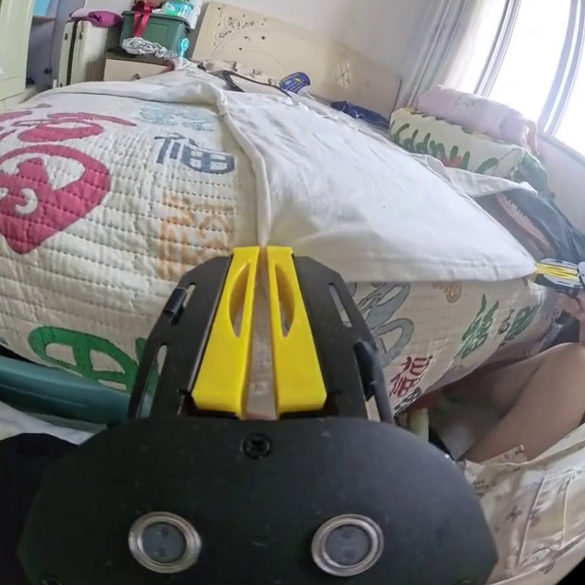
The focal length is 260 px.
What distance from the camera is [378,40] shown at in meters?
2.081

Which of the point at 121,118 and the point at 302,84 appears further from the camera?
the point at 302,84

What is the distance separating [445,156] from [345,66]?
6.782 ft

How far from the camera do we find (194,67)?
64.61 inches

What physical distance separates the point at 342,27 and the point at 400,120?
164.6 cm

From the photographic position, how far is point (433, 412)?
88.7 cm

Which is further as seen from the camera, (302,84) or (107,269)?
(302,84)

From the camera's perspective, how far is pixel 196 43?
69.30 inches

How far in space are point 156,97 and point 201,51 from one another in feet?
8.238

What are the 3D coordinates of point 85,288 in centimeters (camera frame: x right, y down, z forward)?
(-21.6, 0.5, 21.9)

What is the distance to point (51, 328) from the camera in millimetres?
215

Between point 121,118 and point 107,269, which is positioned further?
point 121,118

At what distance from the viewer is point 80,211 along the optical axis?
0.214m

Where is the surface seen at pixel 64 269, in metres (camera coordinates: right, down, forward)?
(-0.236, -0.013, 0.205)

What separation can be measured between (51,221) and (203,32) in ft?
10.156

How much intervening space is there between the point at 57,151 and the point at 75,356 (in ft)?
0.837

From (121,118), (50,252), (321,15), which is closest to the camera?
(50,252)

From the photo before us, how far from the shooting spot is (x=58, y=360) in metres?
0.237

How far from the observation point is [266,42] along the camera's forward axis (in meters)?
1.949

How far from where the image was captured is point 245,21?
1.720 metres

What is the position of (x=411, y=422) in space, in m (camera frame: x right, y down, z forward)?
(0.359, 0.401, 0.703)

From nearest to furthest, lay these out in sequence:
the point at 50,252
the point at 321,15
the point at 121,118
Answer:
the point at 50,252 → the point at 121,118 → the point at 321,15

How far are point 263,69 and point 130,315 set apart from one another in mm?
3127
